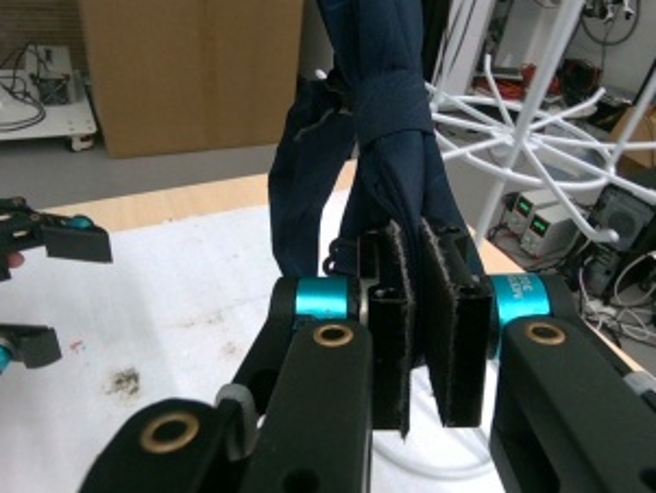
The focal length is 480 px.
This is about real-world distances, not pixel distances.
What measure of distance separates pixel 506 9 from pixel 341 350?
3106 mm

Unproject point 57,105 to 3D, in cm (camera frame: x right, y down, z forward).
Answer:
(-104.6, -54.7, 189.8)

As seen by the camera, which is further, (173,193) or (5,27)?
(5,27)

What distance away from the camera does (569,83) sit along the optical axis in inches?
110.34

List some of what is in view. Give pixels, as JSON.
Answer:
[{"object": "dark blue strap", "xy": [384, 101]}]

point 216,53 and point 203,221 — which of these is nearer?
point 203,221

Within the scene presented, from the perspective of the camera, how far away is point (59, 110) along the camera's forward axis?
187.1 cm

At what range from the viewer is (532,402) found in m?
0.06

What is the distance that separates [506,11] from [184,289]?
2.88 meters

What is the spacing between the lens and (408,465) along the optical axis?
1.000ft

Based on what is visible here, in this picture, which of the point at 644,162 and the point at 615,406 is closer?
the point at 615,406

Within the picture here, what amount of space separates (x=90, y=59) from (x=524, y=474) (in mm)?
1851

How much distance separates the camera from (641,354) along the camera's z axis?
133.7cm

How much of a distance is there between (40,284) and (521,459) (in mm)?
426

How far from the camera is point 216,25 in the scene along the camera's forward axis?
1.68 meters

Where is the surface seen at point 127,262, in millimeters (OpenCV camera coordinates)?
(-178, 14, 434)

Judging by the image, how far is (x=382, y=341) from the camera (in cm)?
8.4

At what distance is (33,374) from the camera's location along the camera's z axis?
0.34 metres
